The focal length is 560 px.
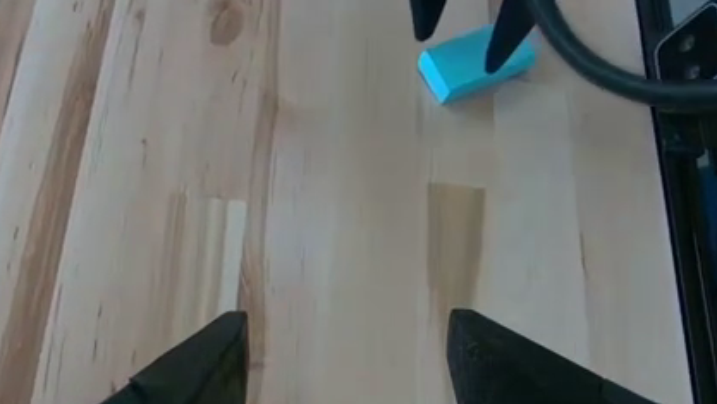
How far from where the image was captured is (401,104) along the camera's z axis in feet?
1.058

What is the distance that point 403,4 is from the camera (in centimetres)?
34.9

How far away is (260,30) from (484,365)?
0.917 ft

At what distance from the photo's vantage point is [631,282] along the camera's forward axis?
11.95 inches

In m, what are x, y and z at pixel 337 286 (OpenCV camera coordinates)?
(-0.011, 0.042, 0.278)

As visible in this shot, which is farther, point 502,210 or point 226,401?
point 502,210

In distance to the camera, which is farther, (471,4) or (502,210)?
(471,4)

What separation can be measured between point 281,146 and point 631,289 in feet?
0.654

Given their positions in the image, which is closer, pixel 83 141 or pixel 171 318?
pixel 171 318

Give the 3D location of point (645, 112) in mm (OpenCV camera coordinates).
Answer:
(167, -51, 346)

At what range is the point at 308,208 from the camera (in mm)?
290

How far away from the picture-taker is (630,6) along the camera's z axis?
0.375 meters

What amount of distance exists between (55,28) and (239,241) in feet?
0.542

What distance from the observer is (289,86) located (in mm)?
316

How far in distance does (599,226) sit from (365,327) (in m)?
0.141

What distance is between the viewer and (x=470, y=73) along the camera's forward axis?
1.047 feet

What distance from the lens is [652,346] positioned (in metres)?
0.292

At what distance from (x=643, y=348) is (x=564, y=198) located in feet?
0.283

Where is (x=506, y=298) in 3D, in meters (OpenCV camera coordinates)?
(0.075, 0.050, 0.290)

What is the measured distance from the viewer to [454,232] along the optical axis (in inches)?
11.74

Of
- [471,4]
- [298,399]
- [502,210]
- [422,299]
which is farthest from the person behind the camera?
[471,4]

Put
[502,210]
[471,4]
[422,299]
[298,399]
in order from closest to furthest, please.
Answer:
1. [298,399]
2. [422,299]
3. [502,210]
4. [471,4]

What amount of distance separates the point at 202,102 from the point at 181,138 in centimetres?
2.4
